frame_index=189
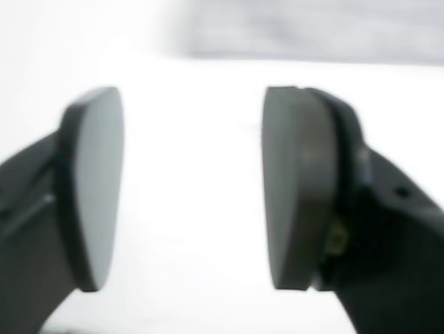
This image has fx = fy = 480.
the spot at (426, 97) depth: 19.9 centimeters
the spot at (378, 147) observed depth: 20.0 centimeters
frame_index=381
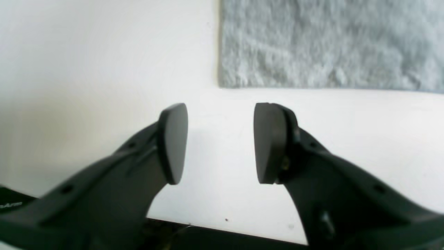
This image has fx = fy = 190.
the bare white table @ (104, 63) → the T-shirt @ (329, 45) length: 23.5 centimeters
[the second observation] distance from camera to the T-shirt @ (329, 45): 16.1 centimeters
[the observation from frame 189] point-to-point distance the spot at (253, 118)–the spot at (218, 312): 8.5 centimeters
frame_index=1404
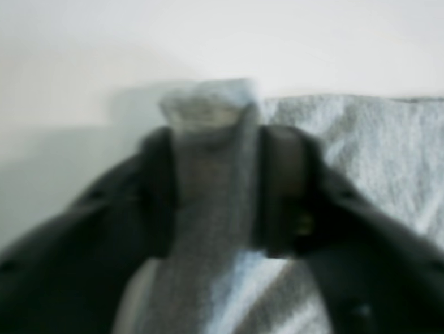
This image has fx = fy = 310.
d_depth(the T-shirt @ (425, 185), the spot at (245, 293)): 2.7 centimeters
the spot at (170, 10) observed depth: 13.4 centimeters
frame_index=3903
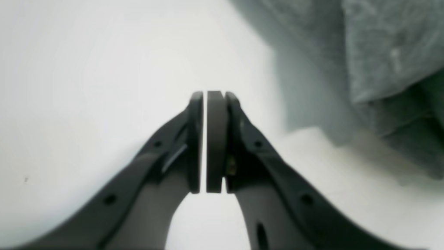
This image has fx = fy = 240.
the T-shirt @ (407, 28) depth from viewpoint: 10.8 centimeters
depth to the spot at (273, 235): 7.1 centimeters
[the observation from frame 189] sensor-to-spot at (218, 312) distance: 20.0 centimeters
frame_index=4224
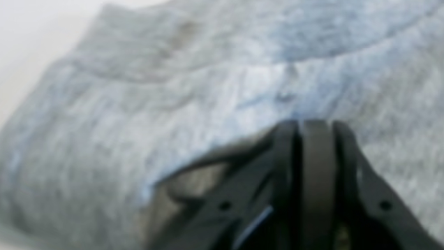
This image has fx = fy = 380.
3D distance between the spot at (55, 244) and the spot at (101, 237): 1.3 centimeters
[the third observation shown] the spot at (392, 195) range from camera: 13.5 centimeters
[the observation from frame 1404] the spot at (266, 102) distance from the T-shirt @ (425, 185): 8.2 centimeters
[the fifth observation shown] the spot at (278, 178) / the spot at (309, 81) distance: 4.6 centimeters
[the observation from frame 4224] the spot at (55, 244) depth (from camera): 10.8 centimeters
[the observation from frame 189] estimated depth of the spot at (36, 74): 24.4 centimeters
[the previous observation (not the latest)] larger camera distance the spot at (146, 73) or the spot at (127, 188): the spot at (146, 73)
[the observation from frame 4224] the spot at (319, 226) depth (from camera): 8.9 centimeters
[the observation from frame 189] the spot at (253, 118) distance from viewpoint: 21.4 centimeters
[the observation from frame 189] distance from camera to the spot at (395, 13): 20.8 centimeters
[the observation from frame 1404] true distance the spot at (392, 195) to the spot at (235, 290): 8.1 centimeters
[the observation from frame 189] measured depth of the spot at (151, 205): 21.6 centimeters
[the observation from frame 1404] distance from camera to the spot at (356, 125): 13.7 centimeters
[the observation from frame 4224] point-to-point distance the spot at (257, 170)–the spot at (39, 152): 5.7 centimeters
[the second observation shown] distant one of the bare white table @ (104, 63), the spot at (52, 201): the bare white table @ (104, 63)
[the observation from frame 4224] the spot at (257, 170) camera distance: 9.7 centimeters
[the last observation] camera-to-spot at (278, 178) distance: 9.2 centimeters
